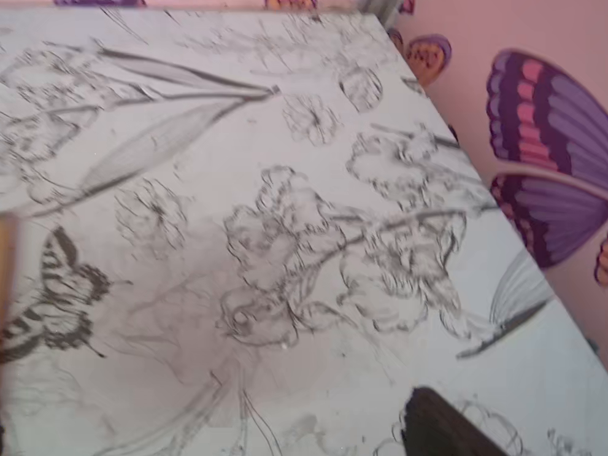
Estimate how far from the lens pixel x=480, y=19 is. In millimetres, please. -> About 439 mm.
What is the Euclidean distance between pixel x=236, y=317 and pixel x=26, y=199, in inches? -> approx 6.6 in
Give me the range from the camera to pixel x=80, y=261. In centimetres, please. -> The camera is 25.3 cm from pixel x=80, y=261.
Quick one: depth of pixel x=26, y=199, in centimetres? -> It's 25.8 cm away.
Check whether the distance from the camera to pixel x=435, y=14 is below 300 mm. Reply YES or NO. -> NO
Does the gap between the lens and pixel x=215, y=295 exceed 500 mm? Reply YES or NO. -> NO
